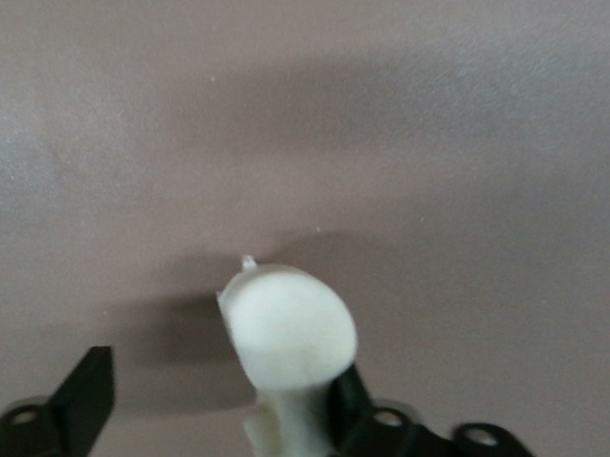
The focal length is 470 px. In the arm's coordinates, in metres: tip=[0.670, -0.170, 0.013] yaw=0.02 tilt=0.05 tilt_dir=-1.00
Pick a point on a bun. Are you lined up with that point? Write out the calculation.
Bun: at (288, 330)
Going straight down, the gripper lands at: (220, 362)
Gap right in the picture ≈ 0.022 m
Gap up in the picture ≈ 0.032 m
Picture right, in the arm's axes = (cos(yaw), sin(yaw)) = (cos(0.02), sin(0.02)) = (1.000, 0.020)
Picture up, in the arm's axes = (-sin(yaw), cos(yaw)) = (-0.020, 1.000)
Move = gap right · picture right + gap up · picture up = 0.022 · (1.000, 0.020) + 0.032 · (-0.020, 1.000) = (0.021, 0.032) m
Goal = tip + move = (0.670, -0.170) + (0.021, 0.032) = (0.691, -0.138) m
Distance to move = √(0.021² + 0.032²) = 0.038 m
Lined up (within 0.02 m)? 0.038 ≥ 0.02, so no
